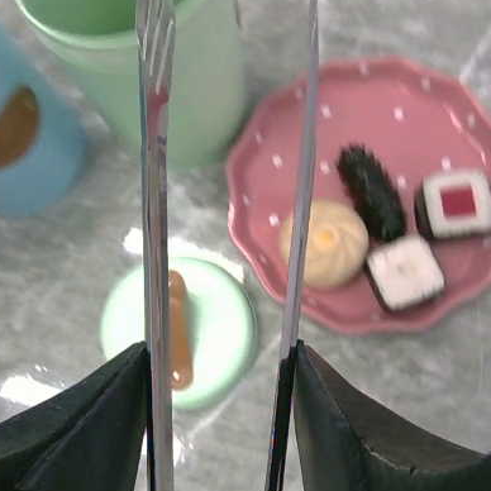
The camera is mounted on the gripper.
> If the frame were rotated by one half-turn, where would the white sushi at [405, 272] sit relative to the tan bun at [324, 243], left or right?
Left
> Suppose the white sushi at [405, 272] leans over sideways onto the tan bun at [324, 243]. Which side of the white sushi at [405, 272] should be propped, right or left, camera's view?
Left
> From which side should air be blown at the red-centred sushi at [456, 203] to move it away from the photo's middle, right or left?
Left
